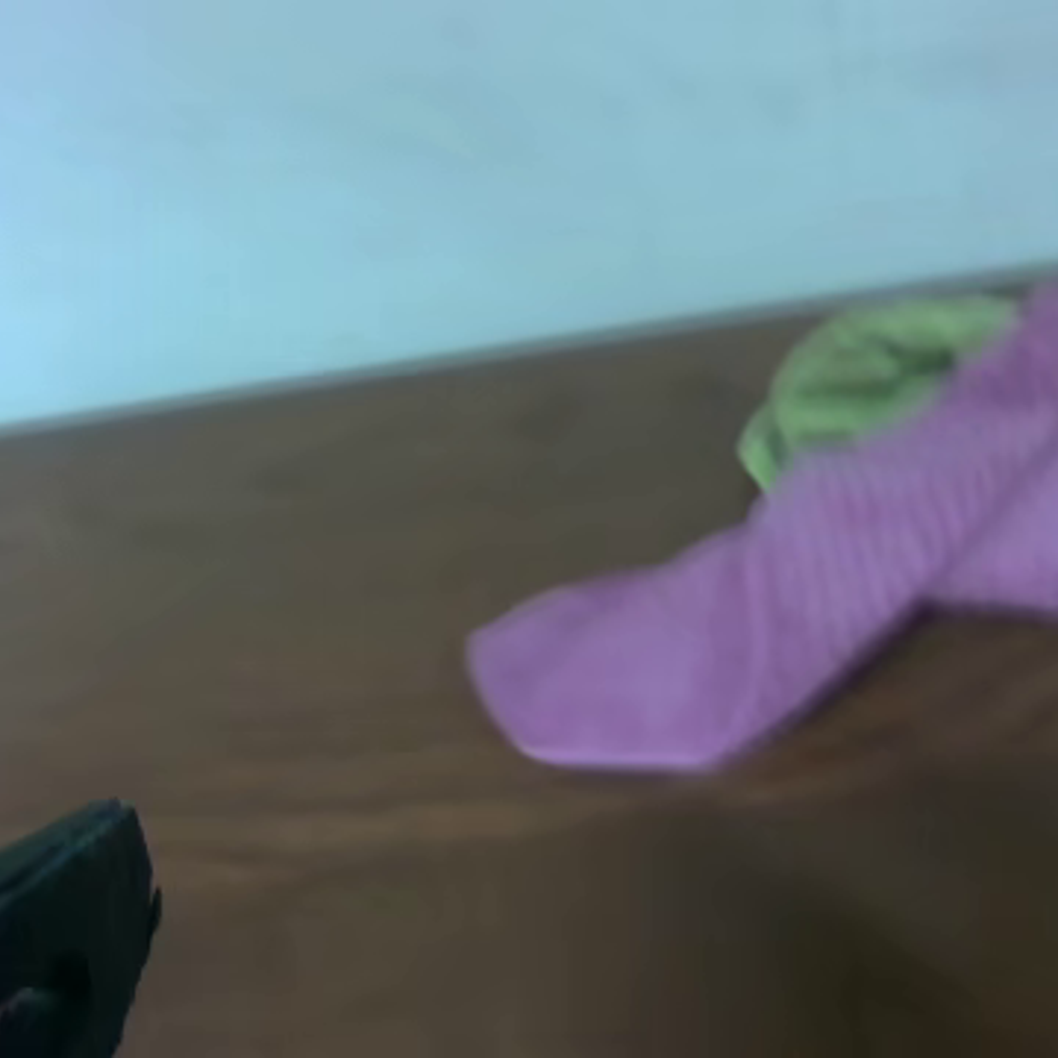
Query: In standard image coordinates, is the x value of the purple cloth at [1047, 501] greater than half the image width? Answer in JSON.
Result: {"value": "yes"}
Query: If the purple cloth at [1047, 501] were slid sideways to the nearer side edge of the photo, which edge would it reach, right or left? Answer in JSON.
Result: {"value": "right"}
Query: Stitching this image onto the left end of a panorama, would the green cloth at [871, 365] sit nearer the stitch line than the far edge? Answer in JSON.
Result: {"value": "yes"}
